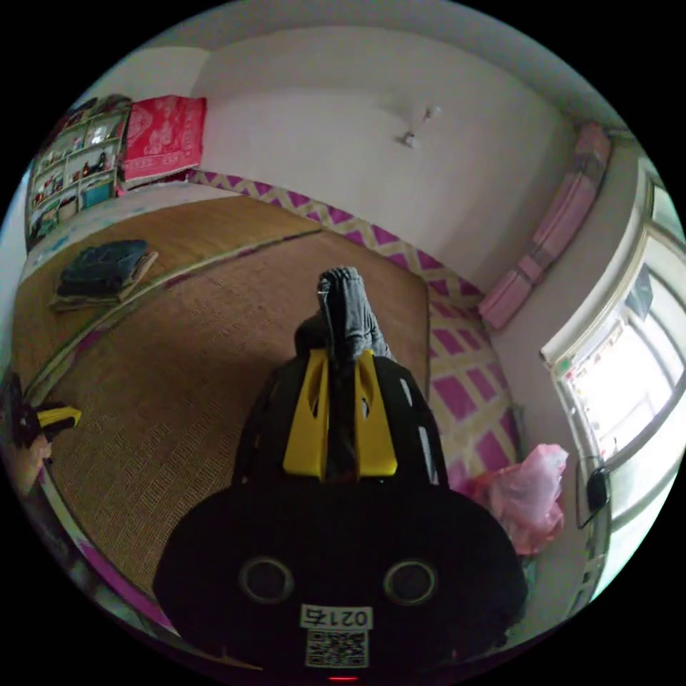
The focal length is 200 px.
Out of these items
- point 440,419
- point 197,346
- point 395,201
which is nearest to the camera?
point 197,346

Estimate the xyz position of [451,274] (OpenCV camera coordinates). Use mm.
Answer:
(974, -686, 1645)

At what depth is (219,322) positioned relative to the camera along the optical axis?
0.545 meters

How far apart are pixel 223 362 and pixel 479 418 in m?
0.990

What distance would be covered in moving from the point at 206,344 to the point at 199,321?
0.324 feet

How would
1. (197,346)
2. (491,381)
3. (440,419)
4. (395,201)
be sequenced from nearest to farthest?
(197,346) → (440,419) → (491,381) → (395,201)

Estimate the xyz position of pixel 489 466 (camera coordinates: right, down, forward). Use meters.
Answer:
(0.566, 0.463, 0.597)

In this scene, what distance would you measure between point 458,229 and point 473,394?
141.0 cm

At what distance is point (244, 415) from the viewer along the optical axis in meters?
0.403

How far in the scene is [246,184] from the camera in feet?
5.295

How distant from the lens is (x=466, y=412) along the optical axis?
2.446 ft

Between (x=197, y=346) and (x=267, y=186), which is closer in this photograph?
(x=197, y=346)

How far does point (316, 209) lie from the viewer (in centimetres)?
164.4

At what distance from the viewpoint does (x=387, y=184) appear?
4.564 feet

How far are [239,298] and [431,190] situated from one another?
1724mm

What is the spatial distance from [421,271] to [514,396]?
4.254 feet

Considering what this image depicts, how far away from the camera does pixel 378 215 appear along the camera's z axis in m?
1.568

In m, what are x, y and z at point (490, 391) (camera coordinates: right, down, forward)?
(0.792, 0.236, 0.932)

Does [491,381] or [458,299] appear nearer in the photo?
[491,381]

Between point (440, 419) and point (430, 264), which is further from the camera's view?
point (430, 264)

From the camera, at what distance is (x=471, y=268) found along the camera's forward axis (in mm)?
1548

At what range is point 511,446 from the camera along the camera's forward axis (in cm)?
71.7

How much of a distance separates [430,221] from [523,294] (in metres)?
0.966
